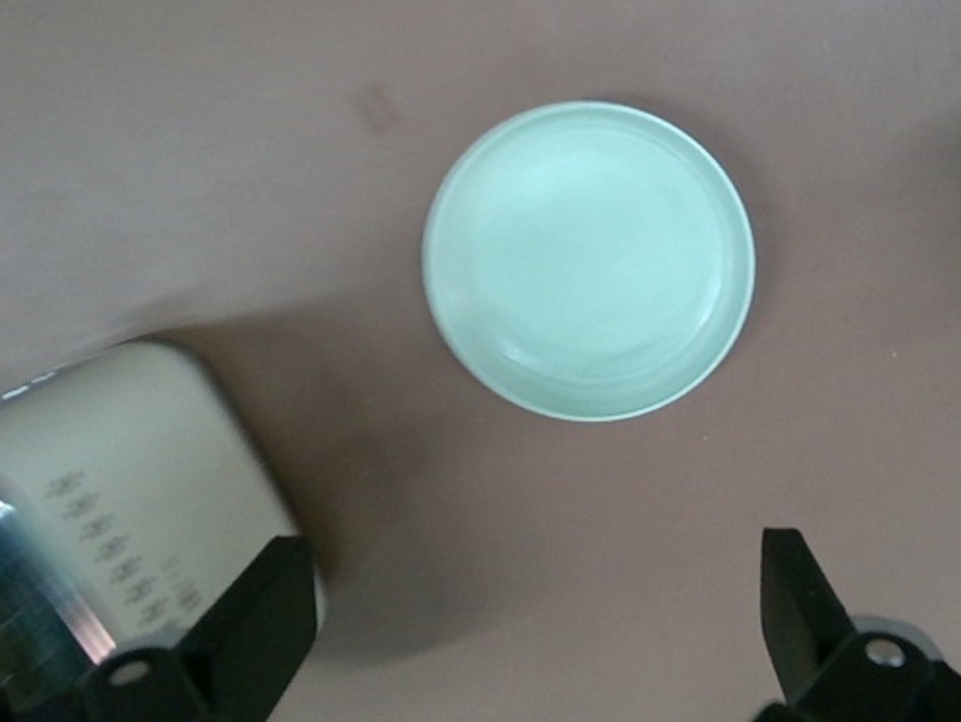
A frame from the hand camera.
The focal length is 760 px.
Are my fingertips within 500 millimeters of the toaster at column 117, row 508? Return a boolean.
True
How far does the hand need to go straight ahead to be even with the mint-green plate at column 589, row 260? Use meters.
Around 0.314 meters to go.
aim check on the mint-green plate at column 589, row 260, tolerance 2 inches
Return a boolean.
True
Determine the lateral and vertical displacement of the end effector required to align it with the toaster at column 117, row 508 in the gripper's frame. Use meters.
It's 0.236 meters to the left and 0.085 meters down in the gripper's frame.
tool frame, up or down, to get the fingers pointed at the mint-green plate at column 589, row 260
It's up in the gripper's frame.
